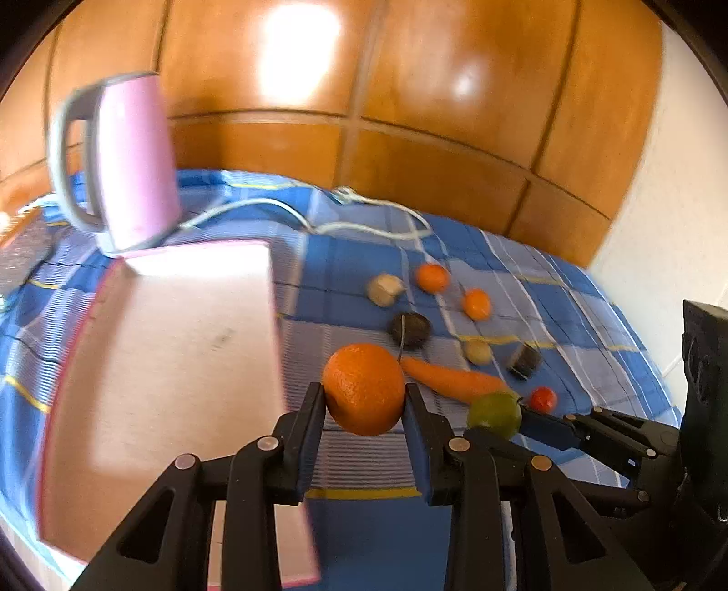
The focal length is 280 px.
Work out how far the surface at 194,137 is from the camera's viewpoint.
About 36.5cm.
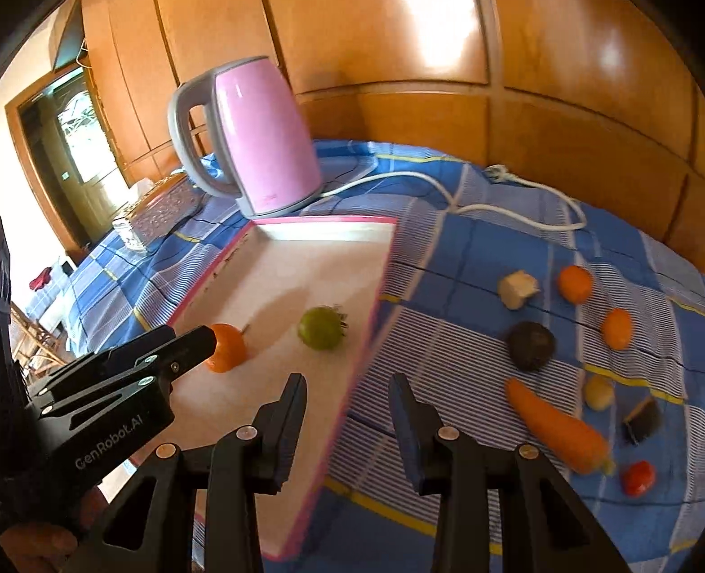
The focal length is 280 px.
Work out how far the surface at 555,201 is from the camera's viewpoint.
About 30.9cm.
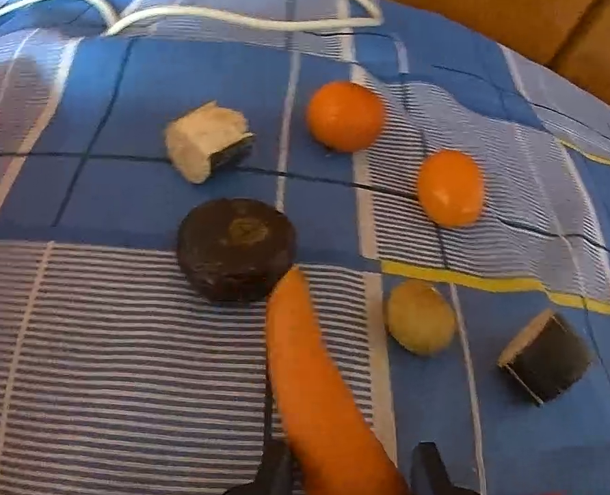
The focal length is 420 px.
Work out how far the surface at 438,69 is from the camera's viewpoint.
About 29.5cm.
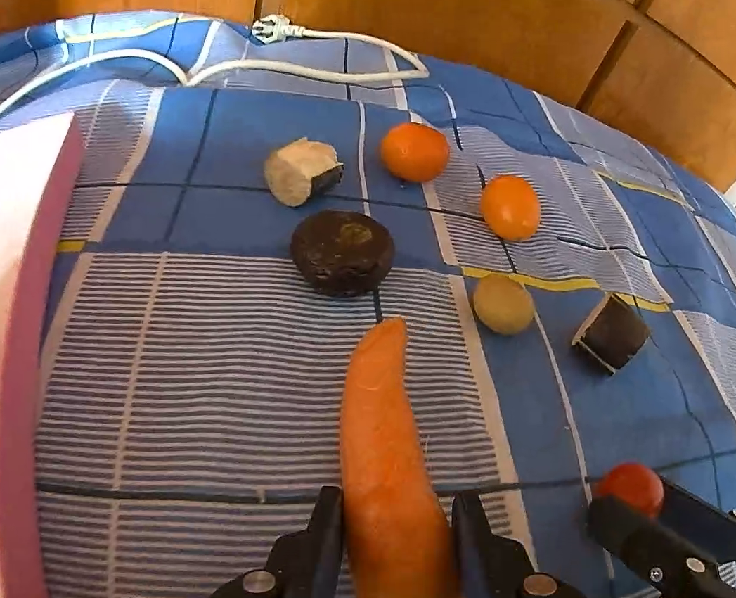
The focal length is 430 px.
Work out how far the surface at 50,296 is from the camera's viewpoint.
About 14.7cm.
